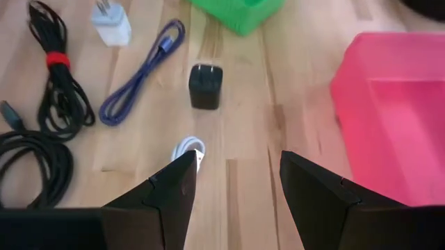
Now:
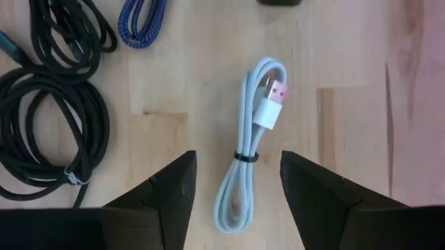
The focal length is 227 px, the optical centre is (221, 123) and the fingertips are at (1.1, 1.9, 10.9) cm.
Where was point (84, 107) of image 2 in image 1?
[57, 160]
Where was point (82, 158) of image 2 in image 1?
[42, 198]
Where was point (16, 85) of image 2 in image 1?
[8, 141]
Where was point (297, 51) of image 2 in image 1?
[214, 136]
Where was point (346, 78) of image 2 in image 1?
[244, 154]
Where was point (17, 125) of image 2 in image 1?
out of view
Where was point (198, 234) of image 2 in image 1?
out of view
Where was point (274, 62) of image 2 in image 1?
[197, 139]
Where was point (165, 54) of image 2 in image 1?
[126, 132]
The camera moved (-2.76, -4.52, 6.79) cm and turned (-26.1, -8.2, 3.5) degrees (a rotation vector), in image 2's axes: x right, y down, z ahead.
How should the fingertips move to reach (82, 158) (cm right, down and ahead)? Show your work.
In image 1: (42, 198)
Lens distortion: small
Without the rotation = (42, 198) rotated by (26.1, 8.2, -3.5) degrees = (98, 98)
Parallax in y = 98 - 158 = -60 px
Pixels from centre = 98 - 123 = -25 px
Depth = (focal length * move down - pixels from centre * move ahead) / parallax = (227 * (-4.52) - (-25) * 6.79) / (-60) = (-1026.04 - (-169.75)) / (-60) = -856.29 / (-60) = 14.3 cm
Right of the camera = (x - centre x) * depth / focal length = (82 - 221) * 14.3 / 227 = -8.8 cm
Down from the camera = (y - centre y) * depth / focal length = (158 - 123) * 14.3 / 227 = 2.2 cm
Offset = (right, down, depth) - fingertips = (-8.8, 2.2, 14.3) - (1.1, 1.9, 10.9) = (-9.9, 0.3, 3.4) cm
If I closed now, would that point be between the fingertips? no
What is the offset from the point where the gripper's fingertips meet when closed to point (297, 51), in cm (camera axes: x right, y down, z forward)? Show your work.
In image 1: (214, 136)
Lens distortion: small
Without the rotation = (214, 136) rotated by (26.1, 8.2, -3.5) degrees = (245, 26)
Parallax in x = 245 - 297 = -52 px
Pixels from centre = 245 - 221 = 24 px
Depth = (focal length * move right - pixels from centre * move ahead) / parallax = (227 * (-2.76) - 24 * 6.79) / (-52) = (-626.52 - 162.96) / (-52) = -789.48 / (-52) = 15.2 cm
Right of the camera = (x - centre x) * depth / focal length = (297 - 221) * 15.2 / 227 = 5.1 cm
Down from the camera = (y - centre y) * depth / focal length = (51 - 123) * 15.2 / 227 = -4.8 cm
Offset = (right, down, depth) - fingertips = (5.1, -4.8, 15.2) - (1.1, 1.9, 10.9) = (4.0, -6.7, 4.3) cm
If I closed now, would that point be between the fingertips? no
